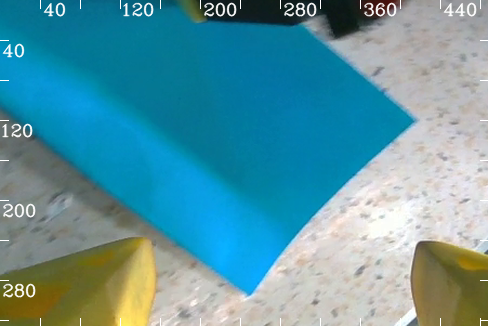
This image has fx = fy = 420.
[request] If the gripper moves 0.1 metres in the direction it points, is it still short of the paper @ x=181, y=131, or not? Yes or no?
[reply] No
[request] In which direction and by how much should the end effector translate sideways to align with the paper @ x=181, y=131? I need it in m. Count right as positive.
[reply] -0.038
